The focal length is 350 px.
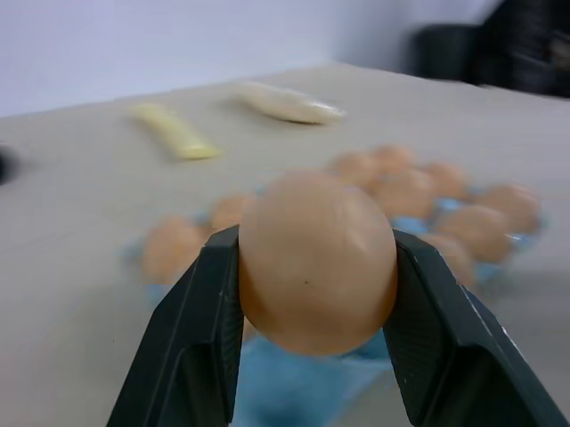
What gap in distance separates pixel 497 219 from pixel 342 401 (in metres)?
0.147

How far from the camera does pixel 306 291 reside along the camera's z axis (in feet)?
0.244

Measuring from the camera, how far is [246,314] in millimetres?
84

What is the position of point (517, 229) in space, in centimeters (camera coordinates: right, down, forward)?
(14.5, 0.9, 21.5)

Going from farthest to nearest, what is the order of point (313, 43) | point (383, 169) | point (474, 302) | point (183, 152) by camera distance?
point (313, 43), point (183, 152), point (383, 169), point (474, 302)

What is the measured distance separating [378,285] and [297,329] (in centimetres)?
2.0

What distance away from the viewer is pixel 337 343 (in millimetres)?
78

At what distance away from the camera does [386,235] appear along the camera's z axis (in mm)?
81

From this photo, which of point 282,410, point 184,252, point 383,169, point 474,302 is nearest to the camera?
point 474,302

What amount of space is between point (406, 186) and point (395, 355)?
16.6cm

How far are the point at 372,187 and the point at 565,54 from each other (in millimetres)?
939

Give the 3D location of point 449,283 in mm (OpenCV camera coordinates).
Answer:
(32, 14, 69)

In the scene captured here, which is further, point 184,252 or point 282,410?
point 184,252

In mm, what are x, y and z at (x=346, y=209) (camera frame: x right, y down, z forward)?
(14, -1, 79)

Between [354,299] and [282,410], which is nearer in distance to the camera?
[354,299]

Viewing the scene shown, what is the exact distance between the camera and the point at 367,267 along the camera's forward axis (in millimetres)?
75

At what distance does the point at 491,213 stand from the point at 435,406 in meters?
0.178

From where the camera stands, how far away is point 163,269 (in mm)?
176

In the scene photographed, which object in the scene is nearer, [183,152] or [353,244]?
[353,244]

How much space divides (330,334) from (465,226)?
0.161 metres

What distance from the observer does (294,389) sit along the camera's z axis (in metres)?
0.134

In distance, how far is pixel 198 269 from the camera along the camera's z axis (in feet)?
0.239

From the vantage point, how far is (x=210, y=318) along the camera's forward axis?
63 millimetres
